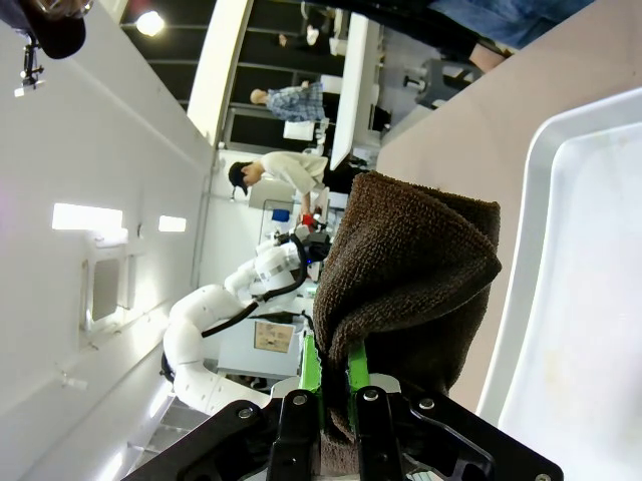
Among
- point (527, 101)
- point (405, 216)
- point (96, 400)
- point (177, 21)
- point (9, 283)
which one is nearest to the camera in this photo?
point (405, 216)

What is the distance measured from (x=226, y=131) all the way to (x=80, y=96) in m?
3.161

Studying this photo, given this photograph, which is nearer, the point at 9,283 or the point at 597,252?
the point at 597,252

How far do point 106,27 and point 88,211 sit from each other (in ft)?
4.478

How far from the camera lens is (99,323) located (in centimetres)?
256.7

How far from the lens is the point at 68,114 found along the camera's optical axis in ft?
6.054

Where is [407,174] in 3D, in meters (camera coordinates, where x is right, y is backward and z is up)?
(0.190, -0.785, 0.160)

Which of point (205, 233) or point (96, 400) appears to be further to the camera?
point (205, 233)

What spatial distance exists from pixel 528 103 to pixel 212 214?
16.711 feet

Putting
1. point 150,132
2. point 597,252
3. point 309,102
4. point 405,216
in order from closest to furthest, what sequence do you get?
point 405,216
point 597,252
point 150,132
point 309,102

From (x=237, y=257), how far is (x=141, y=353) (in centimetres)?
212.7

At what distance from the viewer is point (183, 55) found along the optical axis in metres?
4.326

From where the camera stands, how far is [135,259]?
10.443ft

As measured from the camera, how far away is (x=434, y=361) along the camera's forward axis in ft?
0.459

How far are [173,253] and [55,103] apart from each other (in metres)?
2.674

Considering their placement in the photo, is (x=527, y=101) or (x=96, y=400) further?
(x=96, y=400)

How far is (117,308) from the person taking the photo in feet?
9.447

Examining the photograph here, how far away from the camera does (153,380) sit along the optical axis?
3.752m

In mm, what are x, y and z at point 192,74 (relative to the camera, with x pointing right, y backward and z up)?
(-1765, -4412, 2359)

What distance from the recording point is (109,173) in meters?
2.533

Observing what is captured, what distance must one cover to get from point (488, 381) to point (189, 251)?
4.843m

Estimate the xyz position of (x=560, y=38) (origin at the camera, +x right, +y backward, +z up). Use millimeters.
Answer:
(255, -286, 224)

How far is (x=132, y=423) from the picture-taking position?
314.6cm
